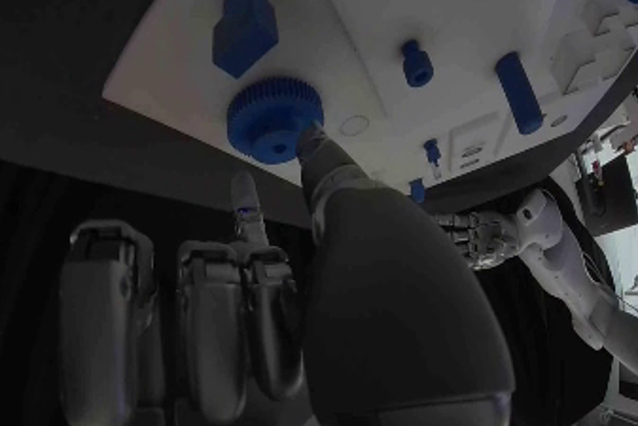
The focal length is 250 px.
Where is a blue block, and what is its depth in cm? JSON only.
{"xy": [245, 25], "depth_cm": 7.1}
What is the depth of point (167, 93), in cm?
11.6
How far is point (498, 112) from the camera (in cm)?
19.0
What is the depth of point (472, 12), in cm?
8.3
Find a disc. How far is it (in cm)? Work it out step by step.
Pixel: (275, 116)
Opposite edges: (242, 155), (302, 81)
Size in the image = √((302 − 242)² + (155 − 81)²) = 95 px
Real size ≈ 4.9 cm
Depth = focal length × real size ÷ size in the image = 250 × 4.9 ÷ 95 = 12.9 cm
